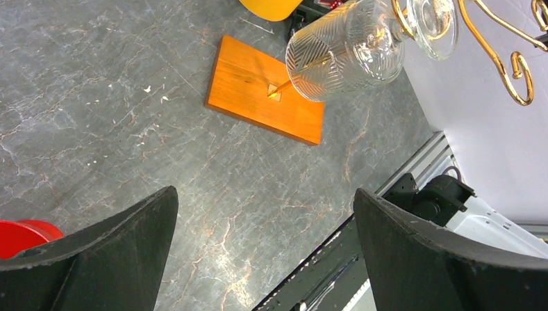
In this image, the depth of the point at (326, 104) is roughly 23.2 inches.
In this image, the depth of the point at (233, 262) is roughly 17.2 inches.
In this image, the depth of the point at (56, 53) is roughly 14.1 inches.
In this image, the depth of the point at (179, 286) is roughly 15.4 inches.
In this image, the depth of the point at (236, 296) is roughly 17.0 inches.
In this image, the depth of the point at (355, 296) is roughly 21.6 inches.
